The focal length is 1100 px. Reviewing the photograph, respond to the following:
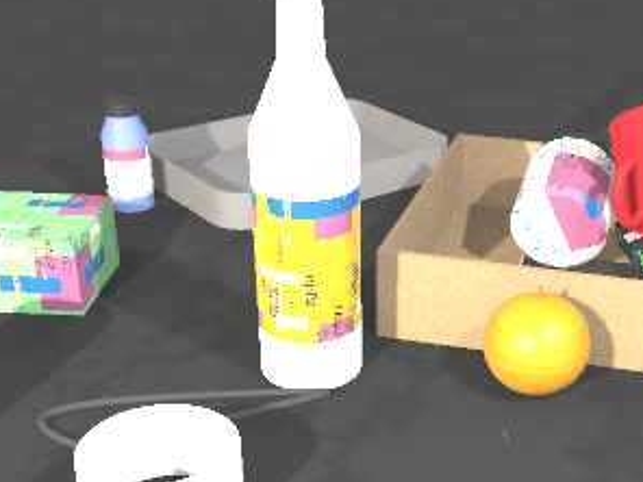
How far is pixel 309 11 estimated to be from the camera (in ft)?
2.384

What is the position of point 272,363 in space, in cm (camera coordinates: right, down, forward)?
(-3.6, 9.1, 81.8)

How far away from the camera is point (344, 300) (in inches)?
31.24

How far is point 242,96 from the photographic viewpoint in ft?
4.904

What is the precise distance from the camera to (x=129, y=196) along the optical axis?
3.696 ft

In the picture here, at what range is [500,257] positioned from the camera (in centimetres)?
101.4

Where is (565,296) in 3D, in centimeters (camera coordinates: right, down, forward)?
(18.5, 4.1, 82.0)

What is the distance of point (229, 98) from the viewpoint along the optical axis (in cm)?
148.6

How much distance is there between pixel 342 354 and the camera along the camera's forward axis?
810 millimetres

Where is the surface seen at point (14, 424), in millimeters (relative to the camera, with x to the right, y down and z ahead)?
(-211, 128, 785)

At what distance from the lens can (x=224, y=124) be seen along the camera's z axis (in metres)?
1.282

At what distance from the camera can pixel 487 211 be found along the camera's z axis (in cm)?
111.5
